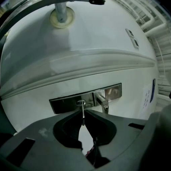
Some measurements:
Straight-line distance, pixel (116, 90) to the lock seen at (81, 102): 158 millimetres.
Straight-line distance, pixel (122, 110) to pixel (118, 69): 232 millimetres.
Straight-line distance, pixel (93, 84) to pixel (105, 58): 132 millimetres.
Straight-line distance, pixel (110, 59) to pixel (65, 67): 195 millimetres.
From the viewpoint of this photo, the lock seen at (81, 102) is 180 millimetres away.
